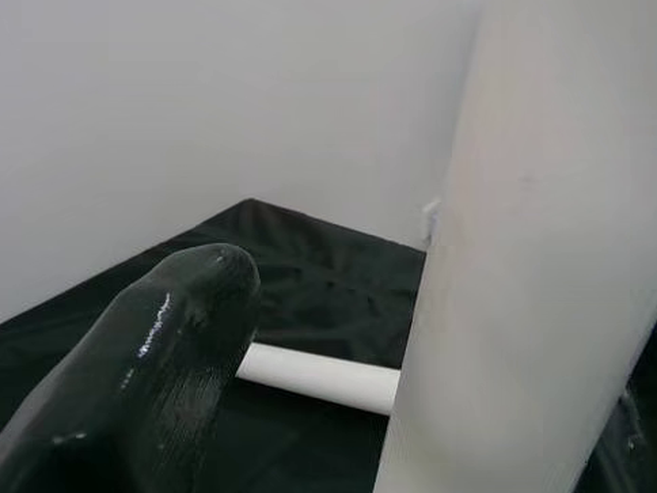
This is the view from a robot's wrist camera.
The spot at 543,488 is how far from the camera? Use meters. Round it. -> 0.08 m.
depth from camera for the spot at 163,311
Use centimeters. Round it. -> 7 cm.
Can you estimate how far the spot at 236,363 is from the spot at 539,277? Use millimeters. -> 48 mm.
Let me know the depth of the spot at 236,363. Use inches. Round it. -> 3 in.
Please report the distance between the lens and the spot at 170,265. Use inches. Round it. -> 3 in.
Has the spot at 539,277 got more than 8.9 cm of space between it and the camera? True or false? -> False.
